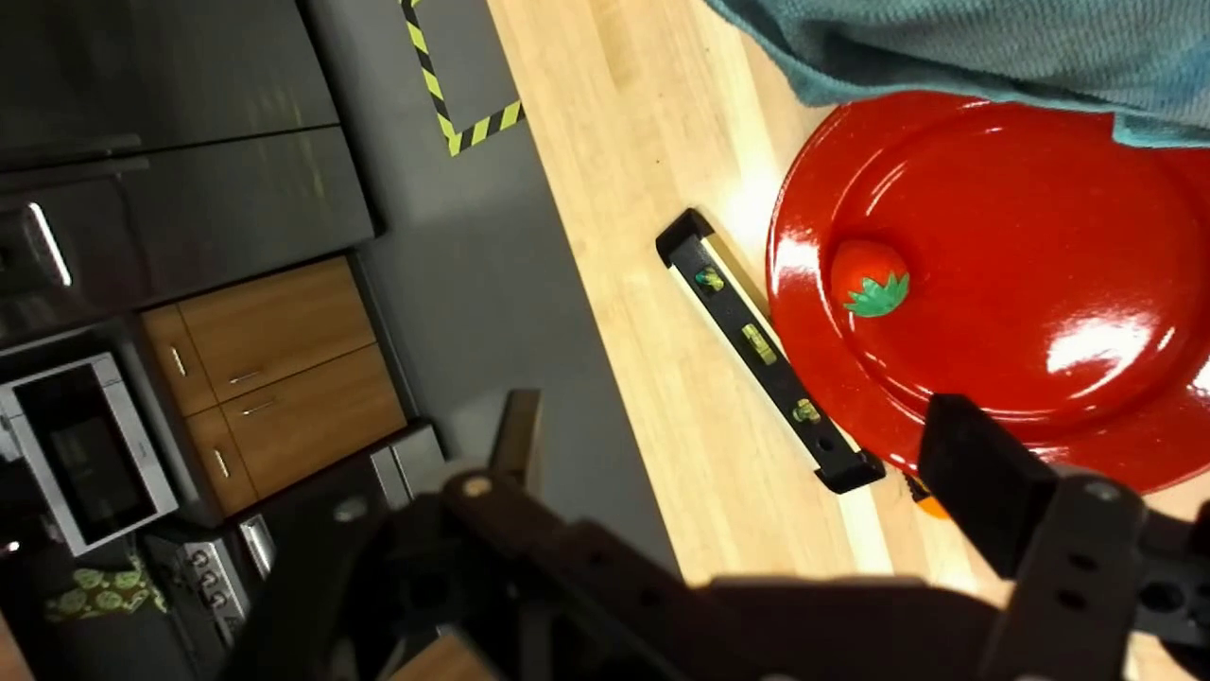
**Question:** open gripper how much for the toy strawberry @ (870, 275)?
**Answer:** Approx. 4.4 cm

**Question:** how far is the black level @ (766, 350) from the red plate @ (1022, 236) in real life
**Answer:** Approx. 16.8 cm

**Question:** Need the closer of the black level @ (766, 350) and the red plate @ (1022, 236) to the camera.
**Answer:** The red plate

